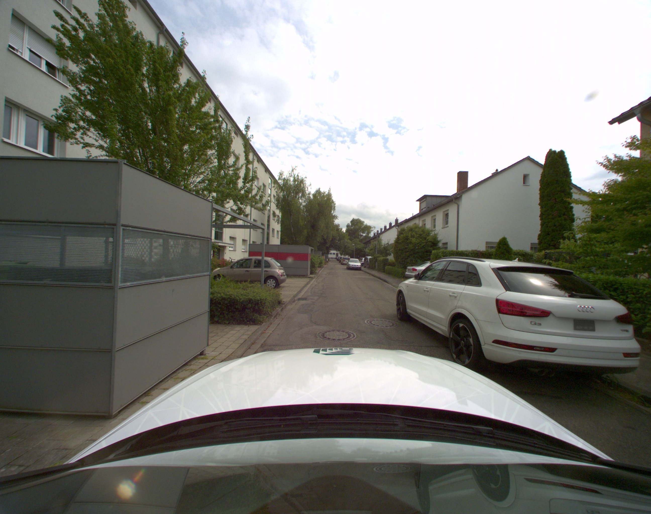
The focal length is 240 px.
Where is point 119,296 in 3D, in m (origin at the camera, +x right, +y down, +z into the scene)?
(-1.89, 0.36, 2.18)

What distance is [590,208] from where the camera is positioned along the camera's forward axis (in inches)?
191

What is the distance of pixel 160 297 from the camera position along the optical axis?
265 cm

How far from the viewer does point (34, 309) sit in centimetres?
218

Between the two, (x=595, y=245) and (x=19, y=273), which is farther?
(x=595, y=245)

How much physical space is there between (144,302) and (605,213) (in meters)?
7.60

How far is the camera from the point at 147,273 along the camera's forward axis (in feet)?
8.04

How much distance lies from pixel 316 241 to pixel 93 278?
31.0 m

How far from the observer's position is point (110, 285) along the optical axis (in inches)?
85.5

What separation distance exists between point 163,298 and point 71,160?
4.90 feet

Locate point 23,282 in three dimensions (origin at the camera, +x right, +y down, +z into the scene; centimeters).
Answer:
(-273, 24, 217)

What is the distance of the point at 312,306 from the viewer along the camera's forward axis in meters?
7.36

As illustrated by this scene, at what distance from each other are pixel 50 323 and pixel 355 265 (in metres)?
28.5

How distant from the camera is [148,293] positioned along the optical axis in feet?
8.16

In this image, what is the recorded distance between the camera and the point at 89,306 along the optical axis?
2.16 m

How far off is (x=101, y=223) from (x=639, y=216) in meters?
7.29

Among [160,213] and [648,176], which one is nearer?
[160,213]

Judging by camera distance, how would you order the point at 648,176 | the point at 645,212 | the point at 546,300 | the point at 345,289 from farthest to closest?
the point at 345,289 > the point at 648,176 > the point at 645,212 > the point at 546,300

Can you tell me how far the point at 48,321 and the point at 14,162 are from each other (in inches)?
57.0

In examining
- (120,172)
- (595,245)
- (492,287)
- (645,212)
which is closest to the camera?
(120,172)

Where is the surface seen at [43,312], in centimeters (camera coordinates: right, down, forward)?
(-255, 50, 216)

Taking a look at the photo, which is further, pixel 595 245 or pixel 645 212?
pixel 595 245

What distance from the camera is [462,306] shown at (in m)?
3.48
